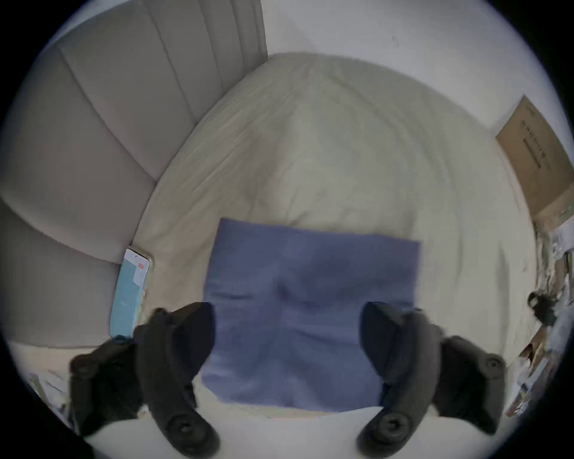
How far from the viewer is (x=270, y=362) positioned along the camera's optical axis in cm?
15.9

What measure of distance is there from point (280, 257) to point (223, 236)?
78mm

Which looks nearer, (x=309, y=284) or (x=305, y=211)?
(x=309, y=284)

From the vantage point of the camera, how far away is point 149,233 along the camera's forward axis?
216 millimetres

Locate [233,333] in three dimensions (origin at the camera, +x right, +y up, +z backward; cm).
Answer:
(-6.3, -12.2, -17.2)

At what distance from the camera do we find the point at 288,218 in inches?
8.48

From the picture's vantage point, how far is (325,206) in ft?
0.723

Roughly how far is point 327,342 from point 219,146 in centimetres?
34.5

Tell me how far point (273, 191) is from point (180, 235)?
146 mm

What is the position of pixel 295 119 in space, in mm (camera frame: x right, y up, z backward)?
(15, 216, -285)

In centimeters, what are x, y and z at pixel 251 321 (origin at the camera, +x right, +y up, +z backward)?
(-4.1, -10.6, -17.5)

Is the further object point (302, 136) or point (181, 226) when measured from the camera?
point (302, 136)

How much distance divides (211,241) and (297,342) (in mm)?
164

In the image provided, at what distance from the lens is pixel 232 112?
309 mm

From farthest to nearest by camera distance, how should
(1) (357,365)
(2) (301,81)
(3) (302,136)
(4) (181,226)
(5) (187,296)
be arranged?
(2) (301,81), (3) (302,136), (4) (181,226), (5) (187,296), (1) (357,365)

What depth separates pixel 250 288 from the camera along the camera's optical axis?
0.611ft

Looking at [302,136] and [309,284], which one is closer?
[309,284]

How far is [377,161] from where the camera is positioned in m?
0.245

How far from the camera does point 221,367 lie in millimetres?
157

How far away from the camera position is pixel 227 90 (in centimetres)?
34.6

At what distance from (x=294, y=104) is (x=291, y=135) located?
120 millimetres

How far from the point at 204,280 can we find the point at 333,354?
18.2cm

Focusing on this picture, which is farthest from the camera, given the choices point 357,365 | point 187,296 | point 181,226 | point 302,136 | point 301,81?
point 301,81
